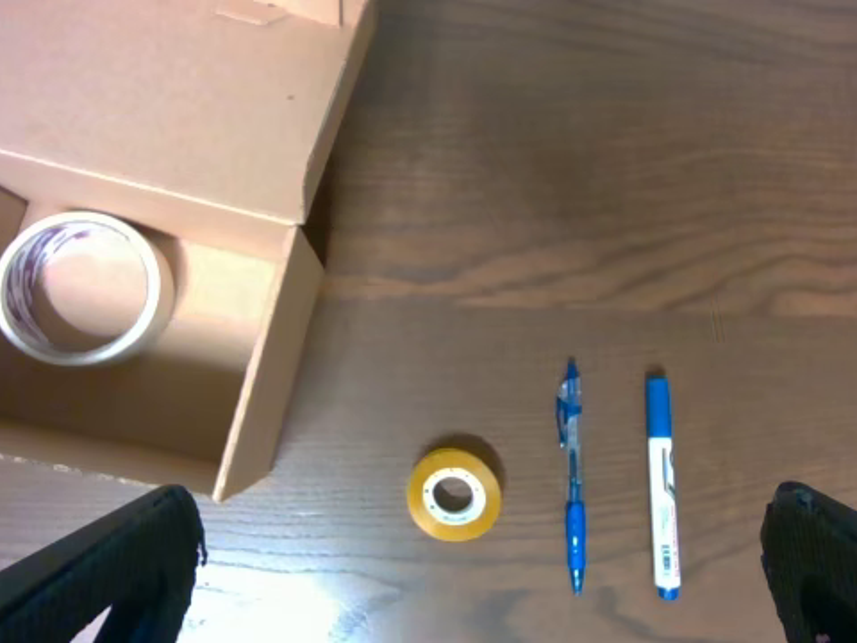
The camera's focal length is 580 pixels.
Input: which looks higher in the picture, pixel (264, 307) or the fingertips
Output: pixel (264, 307)
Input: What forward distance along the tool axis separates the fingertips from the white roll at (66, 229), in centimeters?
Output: ~25.8 centimeters
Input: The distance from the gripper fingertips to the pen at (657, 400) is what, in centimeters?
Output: ~30.8 centimeters
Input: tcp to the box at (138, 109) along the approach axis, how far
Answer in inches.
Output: ~9.0 inches
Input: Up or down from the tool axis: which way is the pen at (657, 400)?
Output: down
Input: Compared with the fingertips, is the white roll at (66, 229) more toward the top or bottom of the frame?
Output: top
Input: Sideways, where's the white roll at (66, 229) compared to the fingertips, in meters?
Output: left: 0.245 meters
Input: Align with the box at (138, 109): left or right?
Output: left
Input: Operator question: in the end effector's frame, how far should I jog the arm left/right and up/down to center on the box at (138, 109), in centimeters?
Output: left: 17.0 centimeters, up: 4.7 centimeters
